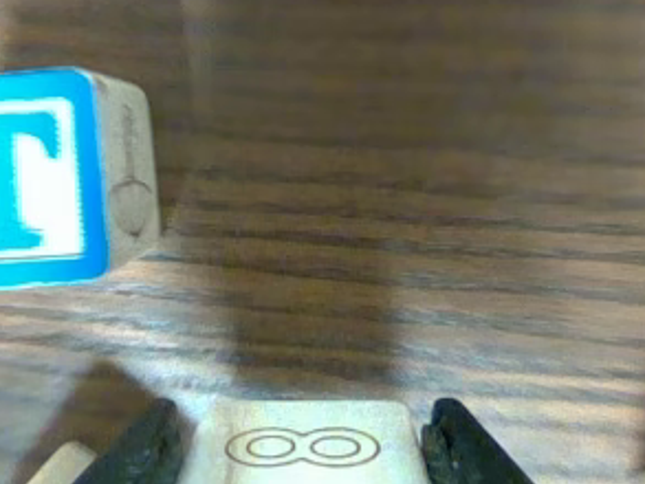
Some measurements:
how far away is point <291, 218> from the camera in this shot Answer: ~0.130 meters
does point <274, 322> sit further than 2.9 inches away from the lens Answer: yes
